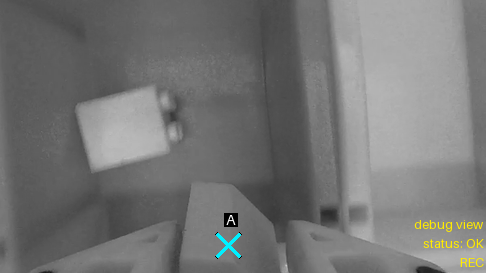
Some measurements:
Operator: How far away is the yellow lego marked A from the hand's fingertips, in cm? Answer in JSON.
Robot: {"answer_cm": 2.0}
